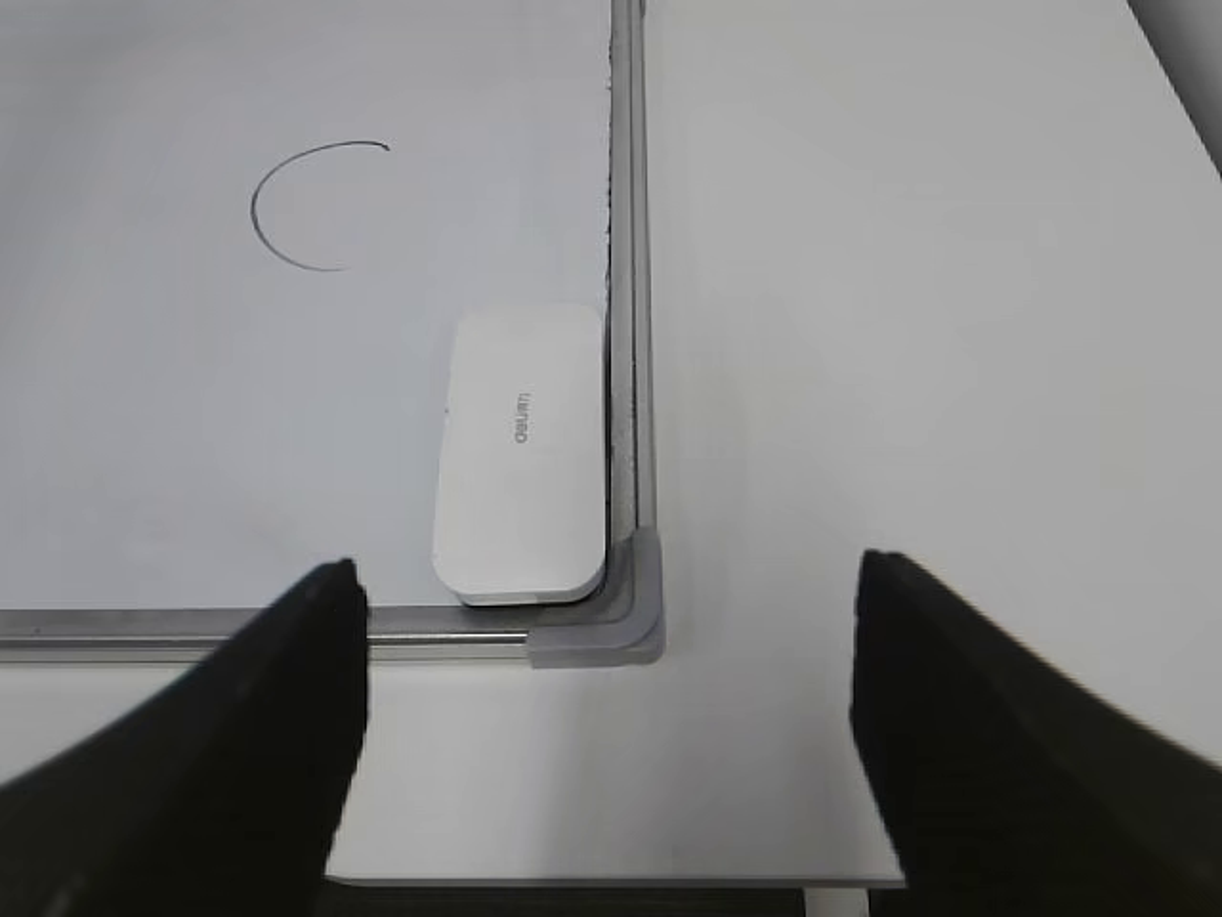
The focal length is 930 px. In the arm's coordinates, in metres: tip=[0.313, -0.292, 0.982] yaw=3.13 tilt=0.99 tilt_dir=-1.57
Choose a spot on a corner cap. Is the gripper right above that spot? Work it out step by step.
Corner cap: at (615, 616)
Where the gripper would land: (611, 858)
Offset right in the image ≈ 0.003 m
Offset up in the image ≈ 0.077 m
Image right, in the arm's axes = (cos(yaw), sin(yaw)) = (cos(3.13), sin(3.13)) = (-1.000, 0.012)
Image up, in the arm's axes = (-sin(yaw), cos(yaw)) = (-0.012, -1.000)
Move = offset right · image right + offset up · image up = 0.003 · (-1.000, 0.012) + 0.077 · (-0.012, -1.000) = (-0.004, -0.077) m
Goal = tip + move = (0.313, -0.292) + (-0.004, -0.077) = (0.309, -0.369) m
Length of the move = √((-0.004)² + (-0.077)²) = 0.077 m
Lined up (within 0.02 m)? 0.077 ≥ 0.02, so no
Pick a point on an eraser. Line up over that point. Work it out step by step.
Eraser: at (518, 455)
Where the gripper would land: (611, 858)
Offset right in the image ≈ -0.033 m
Offset up in the image ≈ 0.137 m
Image right, in the arm's axes = (cos(yaw), sin(yaw)) = (cos(3.13), sin(3.13)) = (-1.000, 0.012)
Image up, in the arm's axes = (-sin(yaw), cos(yaw)) = (-0.012, -1.000)
Move = offset right · image right + offset up · image up = -0.033 · (-1.000, 0.012) + 0.137 · (-0.012, -1.000) = (0.031, -0.137) m
Goal = tip + move = (0.313, -0.292) + (0.031, -0.137) = (0.344, -0.429) m
Length of the move = √(0.031² + (-0.137)²) = 0.140 m
Lined up to begin with (within 0.02 m)? 0.140 ≥ 0.02, so no
